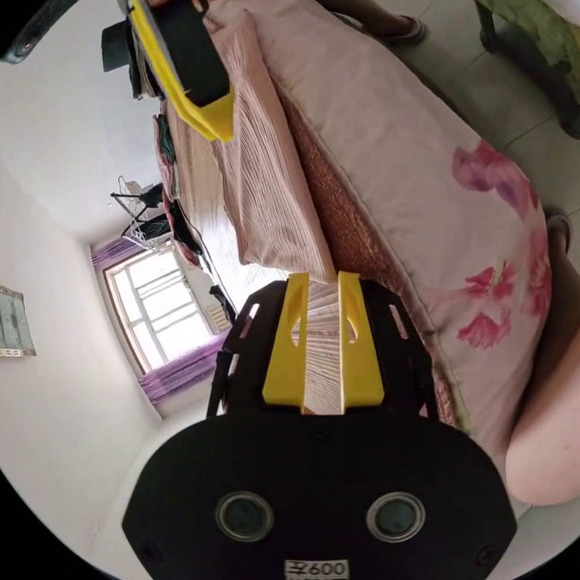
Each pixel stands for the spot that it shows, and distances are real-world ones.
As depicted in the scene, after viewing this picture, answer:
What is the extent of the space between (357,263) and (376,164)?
10.6cm

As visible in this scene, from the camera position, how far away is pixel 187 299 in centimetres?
471.6

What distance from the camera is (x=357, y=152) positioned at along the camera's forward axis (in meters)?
0.171

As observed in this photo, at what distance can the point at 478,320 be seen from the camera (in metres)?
0.153

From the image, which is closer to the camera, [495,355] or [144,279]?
[495,355]

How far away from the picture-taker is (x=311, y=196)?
0.795 ft

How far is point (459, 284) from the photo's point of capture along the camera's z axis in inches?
6.10

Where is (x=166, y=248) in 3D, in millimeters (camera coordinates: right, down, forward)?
(-2817, -883, 4409)

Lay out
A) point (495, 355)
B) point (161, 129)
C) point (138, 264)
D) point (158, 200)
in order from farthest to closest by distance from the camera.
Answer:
point (138, 264), point (158, 200), point (161, 129), point (495, 355)

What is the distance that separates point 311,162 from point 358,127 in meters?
0.070

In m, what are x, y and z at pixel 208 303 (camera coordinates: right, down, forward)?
(-1.921, 0.331, 4.882)

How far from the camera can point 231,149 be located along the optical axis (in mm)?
342

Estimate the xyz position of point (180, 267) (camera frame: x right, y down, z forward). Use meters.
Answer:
(-2.513, -0.477, 4.572)

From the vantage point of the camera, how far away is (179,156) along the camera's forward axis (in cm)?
89.4

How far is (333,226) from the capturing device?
235mm

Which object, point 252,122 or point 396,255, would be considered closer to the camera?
point 396,255

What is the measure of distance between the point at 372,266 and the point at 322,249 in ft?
0.238

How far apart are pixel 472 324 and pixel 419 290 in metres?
0.066

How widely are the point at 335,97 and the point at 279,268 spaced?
30.2cm

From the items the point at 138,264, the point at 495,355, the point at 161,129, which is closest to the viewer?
the point at 495,355

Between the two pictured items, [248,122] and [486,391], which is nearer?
[486,391]

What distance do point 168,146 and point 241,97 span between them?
1181 millimetres

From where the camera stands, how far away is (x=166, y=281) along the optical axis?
4509mm
